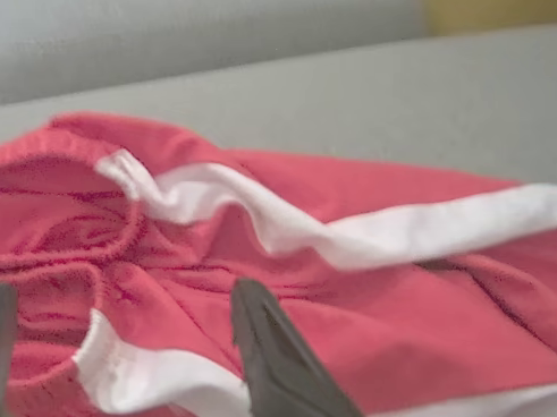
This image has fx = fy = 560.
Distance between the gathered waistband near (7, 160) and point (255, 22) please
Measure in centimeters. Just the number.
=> 47.9
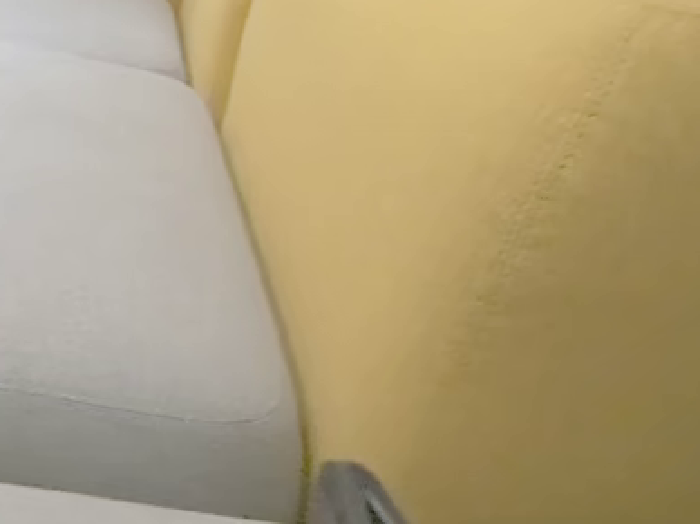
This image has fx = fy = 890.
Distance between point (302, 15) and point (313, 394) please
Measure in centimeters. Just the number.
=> 60.7
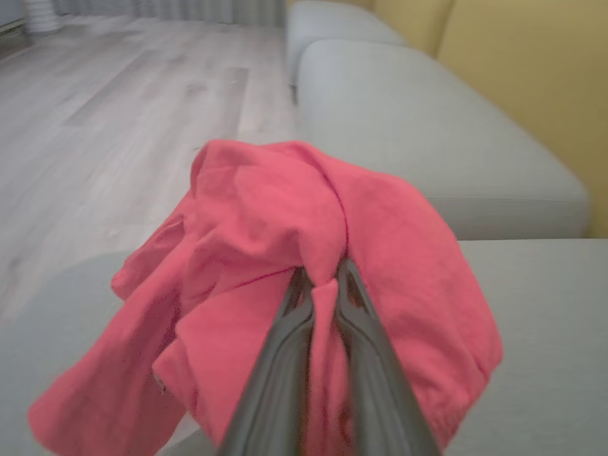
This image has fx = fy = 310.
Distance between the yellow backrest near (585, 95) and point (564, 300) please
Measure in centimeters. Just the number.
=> 64.2
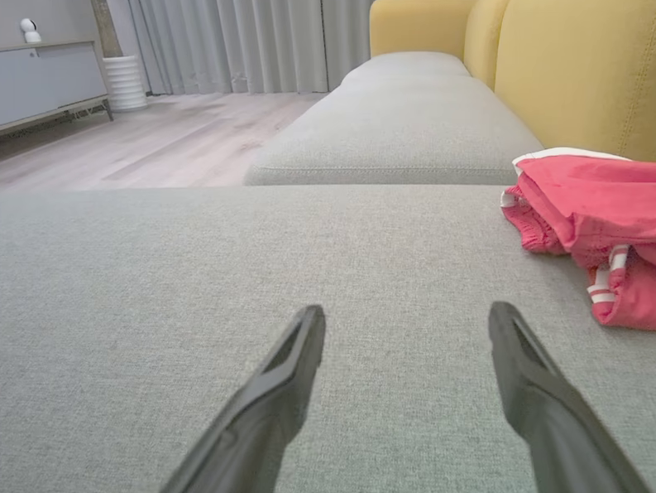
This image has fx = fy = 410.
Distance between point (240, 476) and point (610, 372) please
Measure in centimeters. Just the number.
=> 21.4
